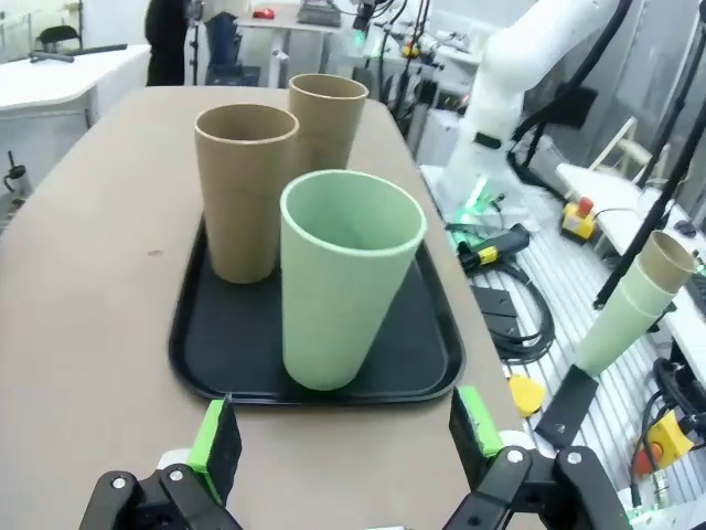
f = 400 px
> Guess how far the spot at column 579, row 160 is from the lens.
323.0 cm
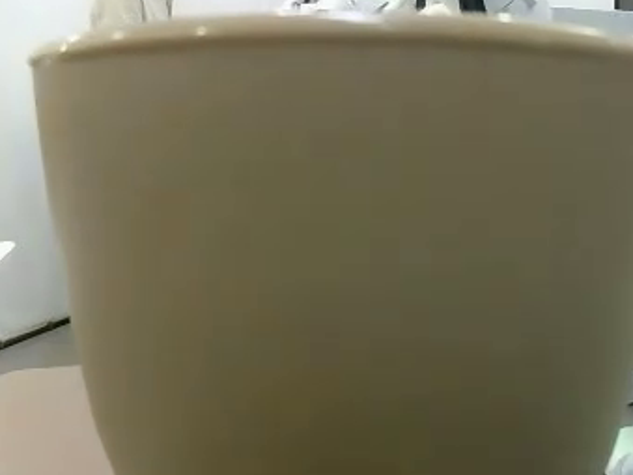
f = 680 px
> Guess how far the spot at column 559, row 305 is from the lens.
6.5 cm
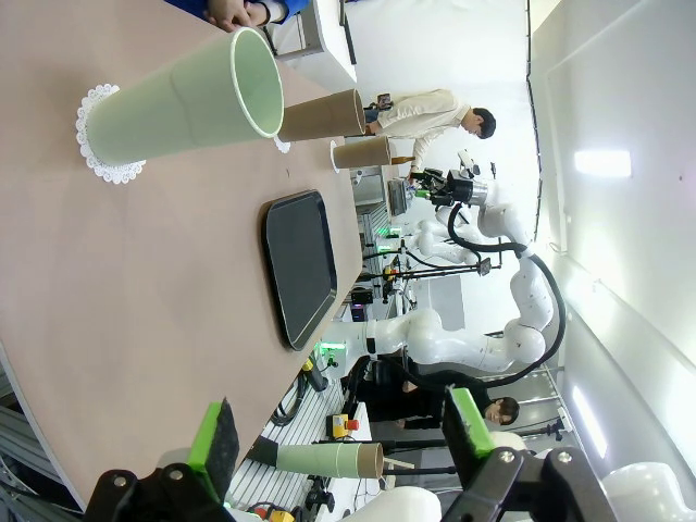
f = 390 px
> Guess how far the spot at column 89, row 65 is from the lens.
27.3 cm
